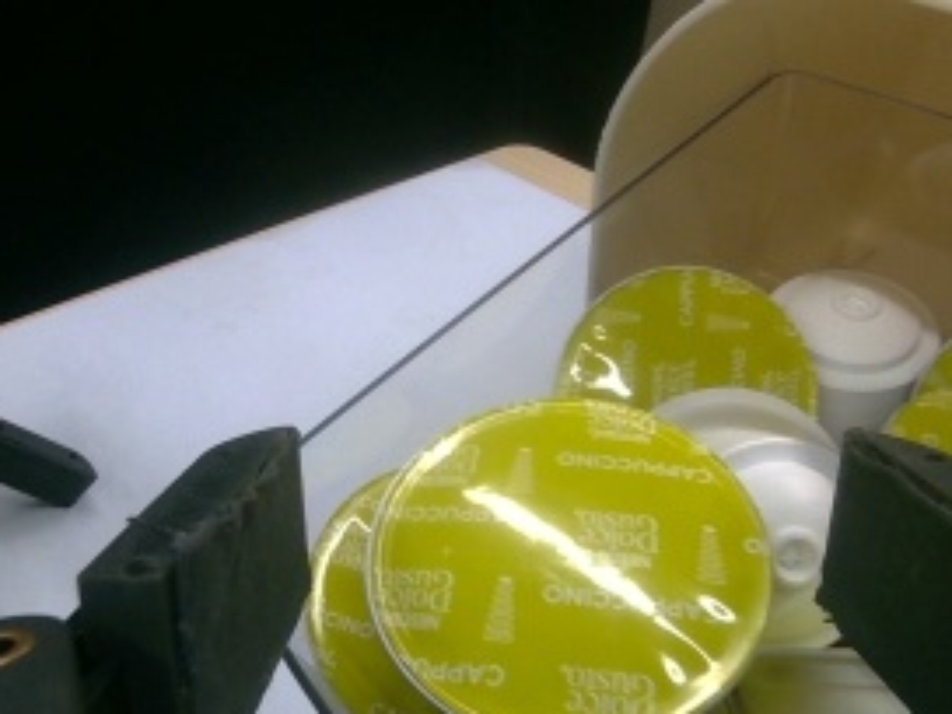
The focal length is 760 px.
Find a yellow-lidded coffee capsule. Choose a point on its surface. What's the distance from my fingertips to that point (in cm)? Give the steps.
Where the fingertips would meet: at (555, 464), depth ~ 11.2 cm
Yellow-lidded coffee capsule: at (572, 554), depth ~ 10.1 cm
Forward = object depth - fingertip depth = 10.1 - 11.2 = -1.1 cm
Right of the fingertips ~ 0.1 cm
Down from the fingertips ~ 1.1 cm
Distance = sqrt(forward**2 + right**2 + down**2) = sqrt((-1.1)**2 + 0.1**2 + 1.1**2) = 1.6 cm
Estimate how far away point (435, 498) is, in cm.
10.7
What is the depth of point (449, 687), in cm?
9.0
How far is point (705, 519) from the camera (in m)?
0.104
